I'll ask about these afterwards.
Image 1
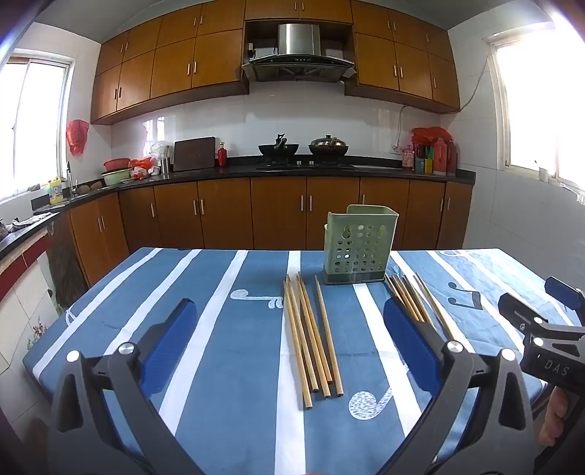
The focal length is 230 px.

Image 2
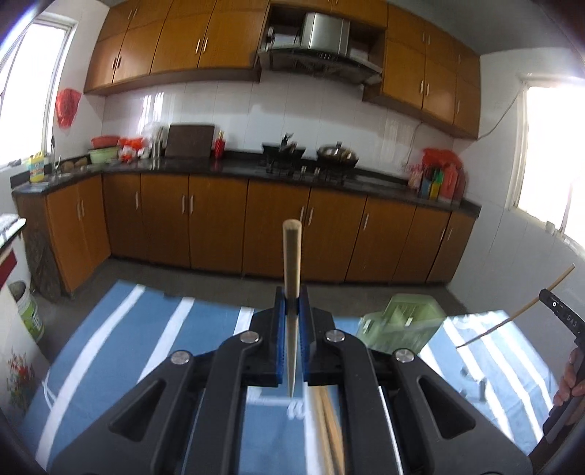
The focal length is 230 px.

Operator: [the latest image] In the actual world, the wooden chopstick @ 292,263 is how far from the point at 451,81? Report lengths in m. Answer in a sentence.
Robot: Going straight from the wooden chopstick @ 292,263 to the point at 451,81 covers 2.24 meters.
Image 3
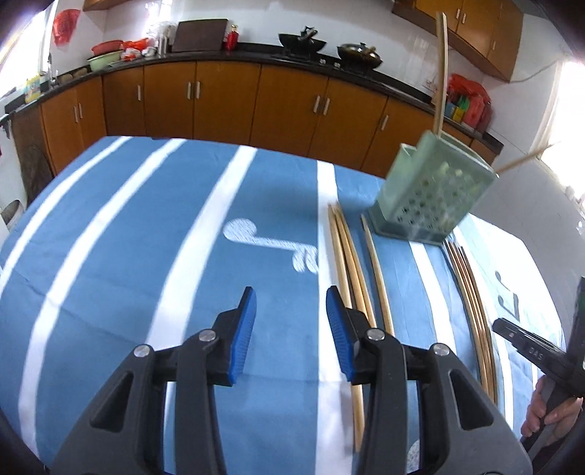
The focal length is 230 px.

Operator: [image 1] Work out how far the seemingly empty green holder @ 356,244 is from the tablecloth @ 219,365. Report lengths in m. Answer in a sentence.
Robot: The tablecloth @ 219,365 lies at a distance from the seemingly empty green holder @ 356,244 of about 0.30 meters.
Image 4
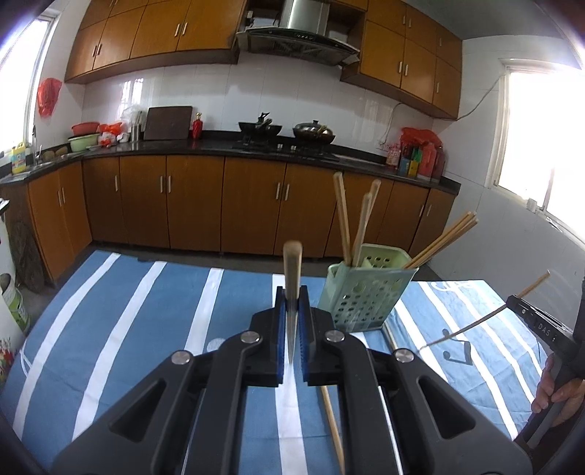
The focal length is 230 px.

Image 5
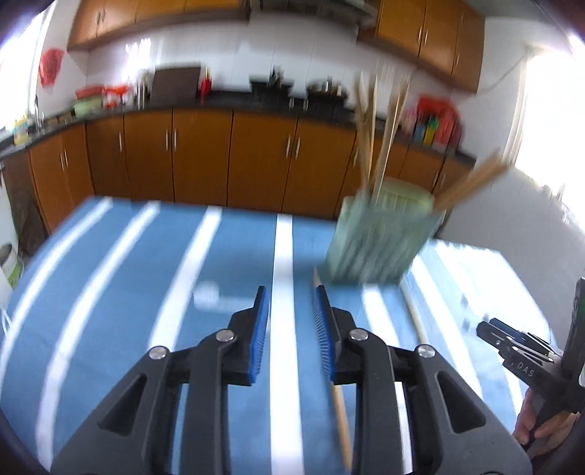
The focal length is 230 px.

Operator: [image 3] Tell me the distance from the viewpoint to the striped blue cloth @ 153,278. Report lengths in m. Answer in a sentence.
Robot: The striped blue cloth @ 153,278 has a depth from the camera of 0.17 meters.
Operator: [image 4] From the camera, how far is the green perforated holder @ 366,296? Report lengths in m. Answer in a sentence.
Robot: The camera is separated from the green perforated holder @ 366,296 by 0.32 meters.
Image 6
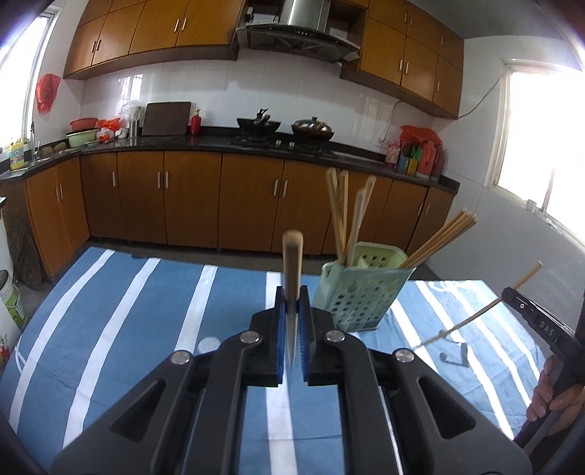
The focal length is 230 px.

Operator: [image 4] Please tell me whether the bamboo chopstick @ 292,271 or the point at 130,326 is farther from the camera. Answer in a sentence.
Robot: Between the bamboo chopstick @ 292,271 and the point at 130,326, the greater distance from the camera belongs to the point at 130,326.
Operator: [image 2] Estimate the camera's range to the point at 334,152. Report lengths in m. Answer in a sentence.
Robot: Relative to the camera, the point at 334,152 sits at a depth of 1.46 meters.
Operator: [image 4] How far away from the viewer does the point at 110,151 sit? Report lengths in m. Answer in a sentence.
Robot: Looking through the camera, the point at 110,151 is about 1.08 meters away.
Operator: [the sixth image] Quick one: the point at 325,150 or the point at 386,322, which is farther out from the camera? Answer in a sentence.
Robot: Between the point at 386,322 and the point at 325,150, the one lying at greater depth is the point at 325,150.
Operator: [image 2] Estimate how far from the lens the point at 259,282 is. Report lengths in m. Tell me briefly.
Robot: The depth of the point at 259,282 is 1.58 meters.
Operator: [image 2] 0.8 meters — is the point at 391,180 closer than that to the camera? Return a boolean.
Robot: False
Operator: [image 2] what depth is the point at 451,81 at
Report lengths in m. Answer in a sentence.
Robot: Along the camera's viewing axis, the point at 451,81 is 1.20 meters out.
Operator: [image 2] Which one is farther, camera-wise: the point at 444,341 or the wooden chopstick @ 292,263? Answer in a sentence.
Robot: For the point at 444,341 versus the wooden chopstick @ 292,263, the deeper object is the point at 444,341.
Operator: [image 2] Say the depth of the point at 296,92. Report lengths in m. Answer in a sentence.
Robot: The estimated depth of the point at 296,92 from the camera is 1.57 meters.
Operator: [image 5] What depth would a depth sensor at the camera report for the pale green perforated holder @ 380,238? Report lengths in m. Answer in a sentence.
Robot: The pale green perforated holder @ 380,238 is at a depth of 0.26 meters.
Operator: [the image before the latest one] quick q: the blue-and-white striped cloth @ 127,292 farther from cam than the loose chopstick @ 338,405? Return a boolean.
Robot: True
